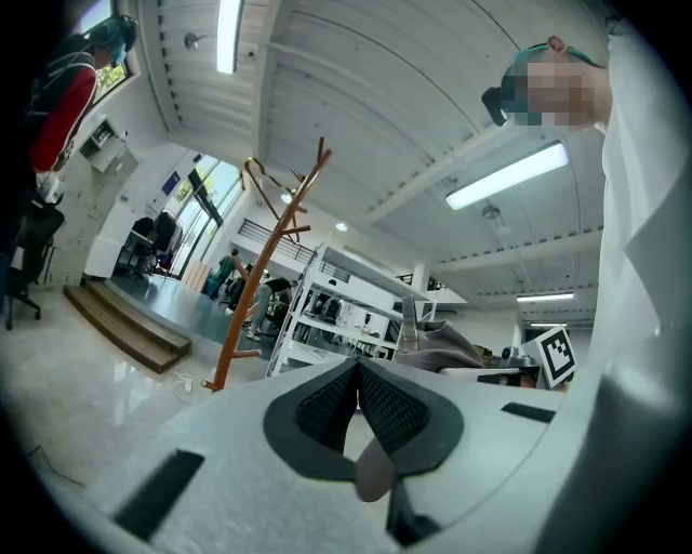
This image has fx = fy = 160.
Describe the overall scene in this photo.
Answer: A fisheye view shows a bright indoor workspace with a white ceiling and long ceiling lights, with dark gripper fingers in the foreground. A brown coat stand, white shelves and low wooden steps are visible further back. Several people are around the room, including one close by on the right and one on the left.
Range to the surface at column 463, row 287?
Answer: About 4.36 metres.
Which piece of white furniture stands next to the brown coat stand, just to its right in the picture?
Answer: A white shelving unit
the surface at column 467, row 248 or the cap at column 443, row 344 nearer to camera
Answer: The cap at column 443, row 344.
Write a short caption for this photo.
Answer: A wide fisheye view from a gripper looks out across a bright workshop with people in it.
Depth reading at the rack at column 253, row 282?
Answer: About 0.42 metres.
